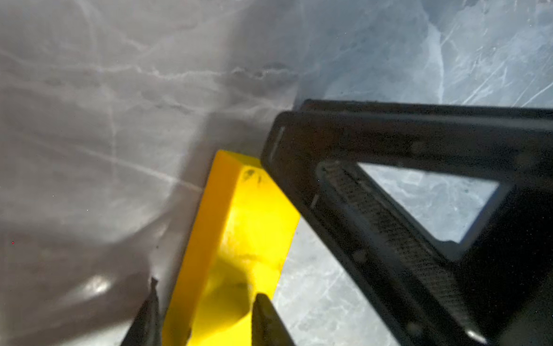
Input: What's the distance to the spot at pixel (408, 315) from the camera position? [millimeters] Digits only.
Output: 77
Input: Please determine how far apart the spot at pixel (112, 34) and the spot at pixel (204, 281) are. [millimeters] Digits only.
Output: 67
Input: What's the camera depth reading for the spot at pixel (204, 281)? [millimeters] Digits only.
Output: 92
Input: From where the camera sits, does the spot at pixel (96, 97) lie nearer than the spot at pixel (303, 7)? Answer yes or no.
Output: yes
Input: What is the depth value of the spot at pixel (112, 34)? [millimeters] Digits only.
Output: 67
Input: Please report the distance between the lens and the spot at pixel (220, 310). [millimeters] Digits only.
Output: 97
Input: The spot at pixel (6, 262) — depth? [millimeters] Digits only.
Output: 68
